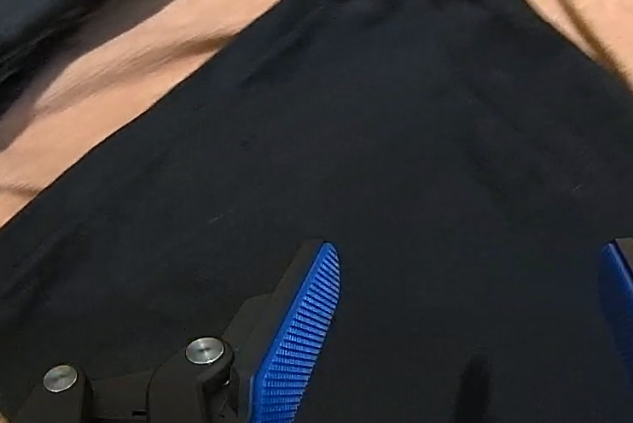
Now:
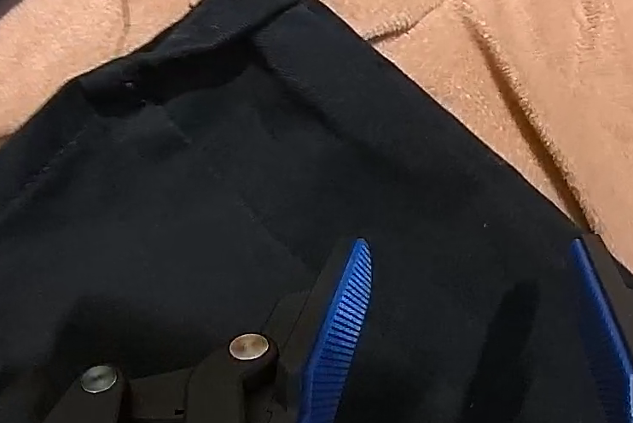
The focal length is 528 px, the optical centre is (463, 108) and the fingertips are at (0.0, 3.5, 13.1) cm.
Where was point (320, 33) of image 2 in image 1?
out of view
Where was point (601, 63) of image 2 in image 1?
[626, 5]
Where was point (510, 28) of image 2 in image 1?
out of view
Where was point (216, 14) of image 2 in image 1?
out of view
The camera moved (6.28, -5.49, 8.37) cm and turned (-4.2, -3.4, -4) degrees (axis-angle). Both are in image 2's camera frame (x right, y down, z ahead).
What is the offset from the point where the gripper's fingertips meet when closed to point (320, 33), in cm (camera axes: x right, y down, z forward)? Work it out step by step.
Match in image 1: out of view, so can't triangulate
Depth ≈ 14.7 cm
Right of the camera = (x − centre x) × depth ÷ focal length = (320 − 463) × 14.7 ÷ 528 = -4.0 cm
Down from the camera = (y − centre y) × depth ÷ focal length = (33 − 108) × 14.7 ÷ 528 = -2.1 cm
Offset = (right, down, depth) − fingertips = (-4.0, -2.1, 14.7) − (0.0, 3.5, 13.1) = (-4.0, -5.6, 1.6) cm
Between the fingers? no
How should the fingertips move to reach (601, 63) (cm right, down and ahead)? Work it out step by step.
Match in image 1: (626, 5)
Lens distortion: small
Without the rotation = (626, 5) rotated by (4.2, 3.4, 4) degrees = (673, -25)
Disparity in y = -25 − 63 = -88 px
Pixels from centre = -25 − 108 = -133 px
Depth = (focal length × move down − pixels from centre × move ahead) ÷ disparity = (528 × (-5.49) − (-133) × 8.37) ÷ (-88) = (-2898.72 − (-1113.21)) ÷ (-88) = -1785.51 ÷ (-88) = 20.3 cm
Right of the camera ≈ 5.5 cm
Down from the camera ≈ -1.8 cm
Offset = (right, down, depth) − fingertips = (5.5, -1.8, 20.3) − (0.0, 3.5, 13.1) = (5.5, -5.3, 7.2) cm
Between the fingers? no
